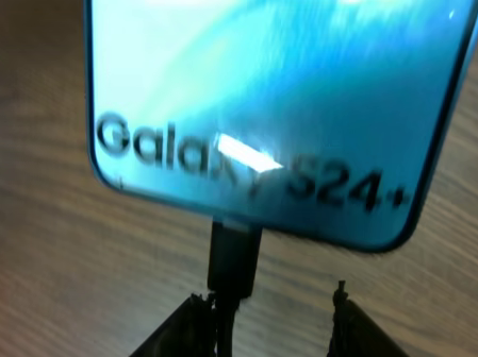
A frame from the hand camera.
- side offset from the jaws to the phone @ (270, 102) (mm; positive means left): +1
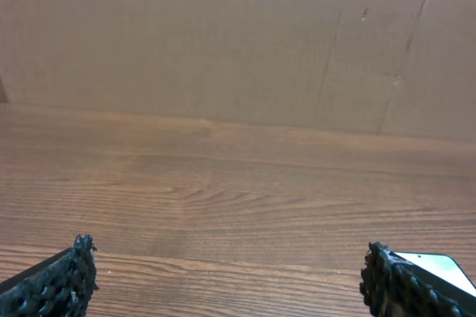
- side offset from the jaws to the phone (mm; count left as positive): -220
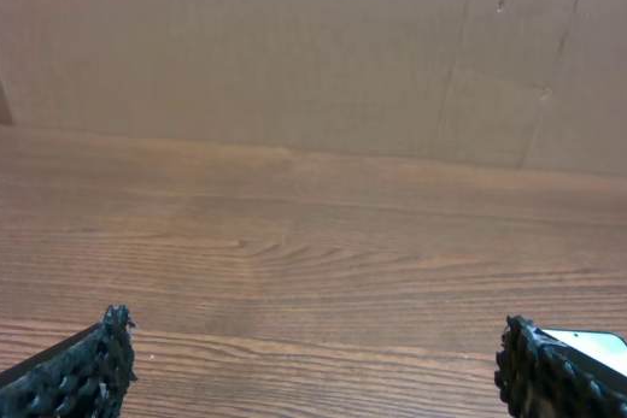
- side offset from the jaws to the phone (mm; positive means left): -220
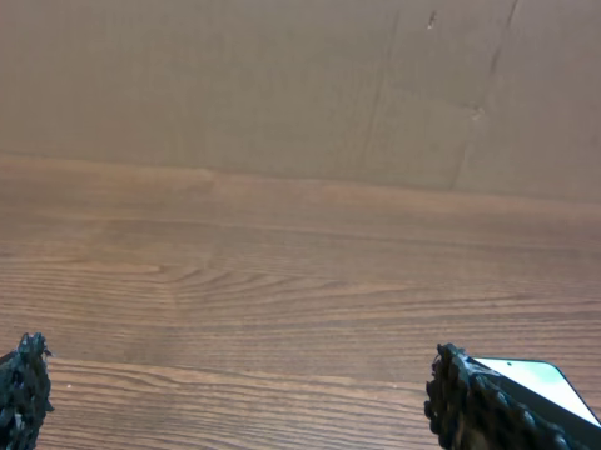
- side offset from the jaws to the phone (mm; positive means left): -220
